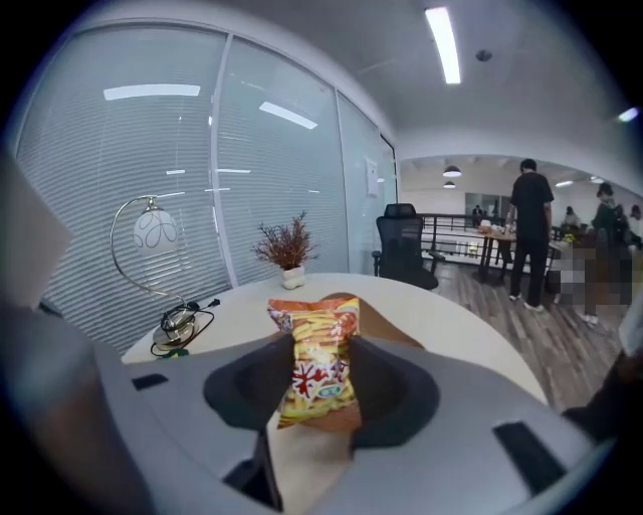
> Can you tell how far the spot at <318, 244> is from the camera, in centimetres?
116.3
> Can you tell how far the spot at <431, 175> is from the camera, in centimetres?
254.6
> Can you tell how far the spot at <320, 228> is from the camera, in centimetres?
115.7
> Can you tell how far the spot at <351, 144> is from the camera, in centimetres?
134.2
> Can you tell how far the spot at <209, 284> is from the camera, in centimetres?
63.0
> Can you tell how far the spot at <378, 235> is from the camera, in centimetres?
205.7
